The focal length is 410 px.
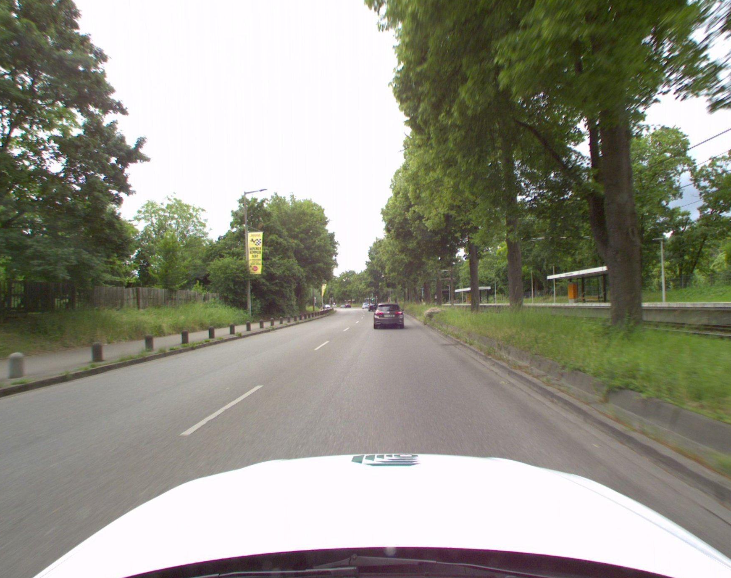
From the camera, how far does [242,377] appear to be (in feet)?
28.6

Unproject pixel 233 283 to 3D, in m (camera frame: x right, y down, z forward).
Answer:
(-10.96, -0.41, 34.30)

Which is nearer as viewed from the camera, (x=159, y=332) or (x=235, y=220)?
(x=159, y=332)

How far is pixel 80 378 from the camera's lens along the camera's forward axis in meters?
10.00

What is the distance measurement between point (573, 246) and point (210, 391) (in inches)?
389

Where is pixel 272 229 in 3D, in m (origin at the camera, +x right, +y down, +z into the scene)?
(-9.43, -5.95, 42.01)

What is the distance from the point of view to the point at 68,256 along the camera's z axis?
1393cm

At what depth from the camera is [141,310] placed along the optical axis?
23091 mm

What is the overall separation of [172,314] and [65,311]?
6959 mm

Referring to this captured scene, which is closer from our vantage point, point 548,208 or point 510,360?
point 510,360

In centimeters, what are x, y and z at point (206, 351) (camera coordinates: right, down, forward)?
(-575, 225, 1490)

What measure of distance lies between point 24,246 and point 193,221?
89.6 feet

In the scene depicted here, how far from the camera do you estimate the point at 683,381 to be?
15.2ft

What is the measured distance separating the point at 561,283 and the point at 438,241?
34795 millimetres

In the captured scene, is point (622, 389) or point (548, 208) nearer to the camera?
point (622, 389)

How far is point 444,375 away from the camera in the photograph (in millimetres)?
8408

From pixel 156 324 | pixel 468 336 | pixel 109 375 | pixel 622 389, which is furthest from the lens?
pixel 156 324

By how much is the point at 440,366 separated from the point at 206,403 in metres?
5.27

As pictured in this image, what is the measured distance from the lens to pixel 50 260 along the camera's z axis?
1357 centimetres

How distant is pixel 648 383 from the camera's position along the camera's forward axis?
485 centimetres

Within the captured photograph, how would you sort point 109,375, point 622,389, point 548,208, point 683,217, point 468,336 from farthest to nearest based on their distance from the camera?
point 683,217, point 468,336, point 548,208, point 109,375, point 622,389

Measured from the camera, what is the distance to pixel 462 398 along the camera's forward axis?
6.42 metres

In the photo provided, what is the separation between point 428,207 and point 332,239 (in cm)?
4895
